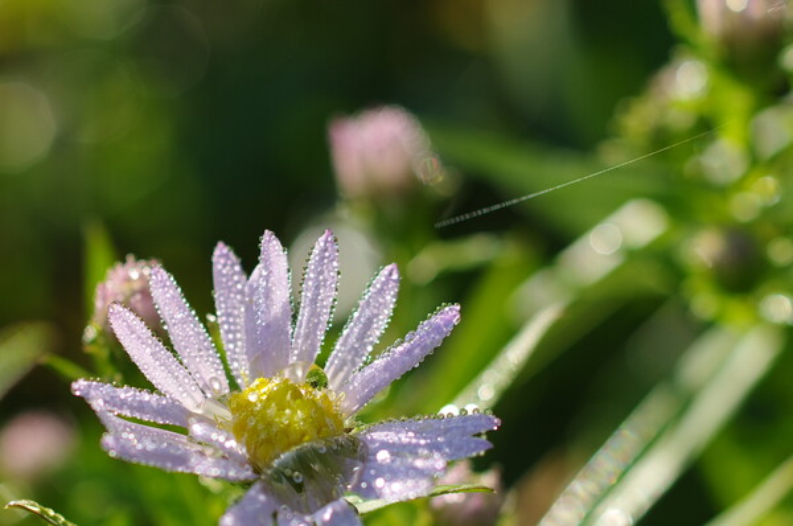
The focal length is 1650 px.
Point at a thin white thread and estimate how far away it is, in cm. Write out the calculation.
Pixel: (565, 184)
Edge pixels: (435, 226), (726, 123)
Span in pixels = √((726 - 435)² + (226 - 123)²) = 309 px
Physical span ≈ 2.1 cm
Distance = focal length · physical span / span in pixels = 1650 · 2.1 / 309 = 11.2 cm
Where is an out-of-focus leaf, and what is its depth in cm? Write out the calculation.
Pixel: (546, 173)
Edge pixels: (432, 142), (657, 194)
Span in pixels = √((657 - 432)² + (194 - 142)²) = 231 px
Physical span ≈ 2.1 cm
Distance = focal length · physical span / span in pixels = 1650 · 2.1 / 231 = 15.0 cm
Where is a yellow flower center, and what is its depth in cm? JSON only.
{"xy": [282, 418], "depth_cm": 9.1}
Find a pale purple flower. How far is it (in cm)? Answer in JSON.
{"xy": [381, 153], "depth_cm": 14.0}
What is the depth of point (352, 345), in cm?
9.3
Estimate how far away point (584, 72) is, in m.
0.193
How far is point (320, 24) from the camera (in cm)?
20.6
